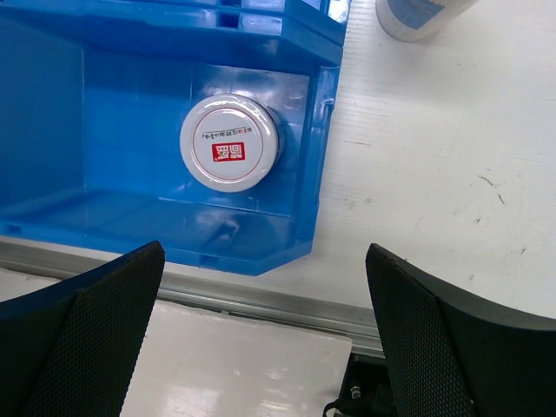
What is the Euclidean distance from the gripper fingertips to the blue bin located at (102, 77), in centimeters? about 25.7 cm
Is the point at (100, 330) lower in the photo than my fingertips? yes
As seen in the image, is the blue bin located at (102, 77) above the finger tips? yes
